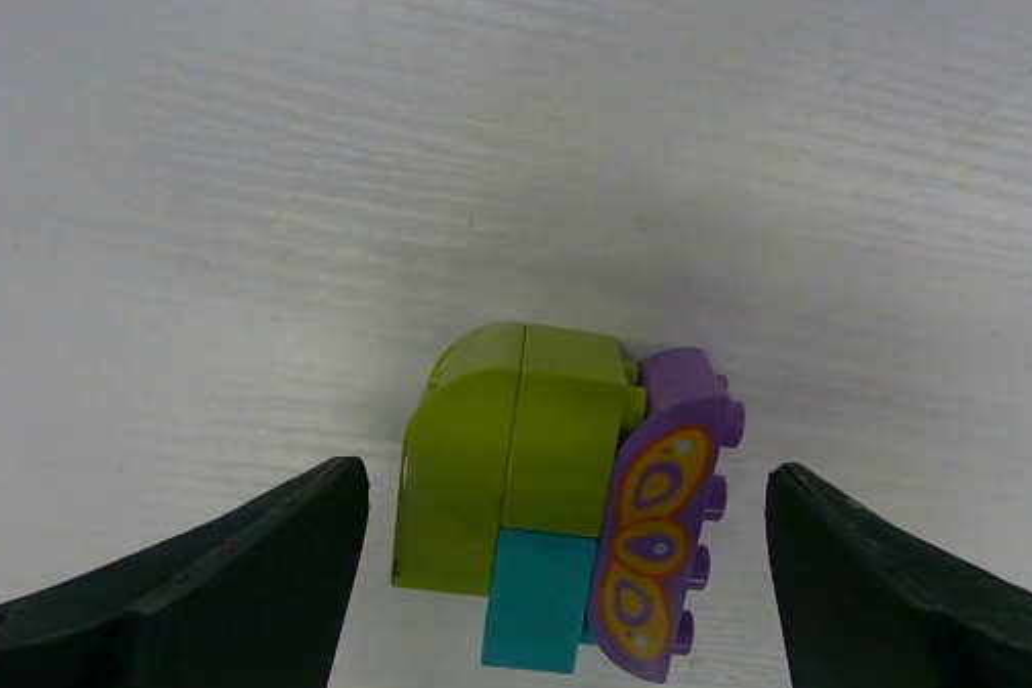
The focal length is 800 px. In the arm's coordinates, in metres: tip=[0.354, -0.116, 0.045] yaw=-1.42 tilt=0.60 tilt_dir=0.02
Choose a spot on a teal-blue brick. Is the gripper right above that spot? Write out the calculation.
Teal-blue brick: pixel (541, 568)
Where the gripper would land: (560, 478)
Error right in the image ≈ -0.004 m
Error up in the image ≈ -0.018 m
Image right, in the arm's axes = (cos(yaw), sin(yaw)) = (cos(-1.42), sin(-1.42)) = (0.150, -0.989)
Image up, in the arm's axes = (-sin(yaw), cos(yaw)) = (0.989, 0.150)
Move = error right * image right + error up * image up = -0.004 * (0.150, -0.989) + (-0.018) * (0.989, 0.150) = (-0.018, 0.001) m
New position = tip + move = (0.354, -0.116) + (-0.018, 0.001) = (0.336, -0.115) m
Distance to move = sqrt((-0.018)^2 + 0.001^2) = 0.018 m
Lined up (within 0.02 m)? 0.018 < 0.02, so yes
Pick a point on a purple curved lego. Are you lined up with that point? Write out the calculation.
Purple curved lego: pixel (686, 394)
Where the gripper would land: (560, 478)
Error right in the image ≈ 0.023 m
Error up in the image ≈ 0.016 m
Image right, in the arm's axes = (cos(yaw), sin(yaw)) = (cos(-1.42), sin(-1.42)) = (0.150, -0.989)
Image up, in the arm's axes = (-sin(yaw), cos(yaw)) = (0.989, 0.150)
Move = error right * image right + error up * image up = 0.023 * (0.150, -0.989) + 0.016 * (0.989, 0.150) = (0.019, -0.020) m
New position = tip + move = (0.354, -0.116) + (0.019, -0.020) = (0.373, -0.136) m
Distance to move = sqrt(0.019^2 + (-0.020)^2) = 0.028 m
Lined up (within 0.02 m)? 0.028 >= 0.02, so no
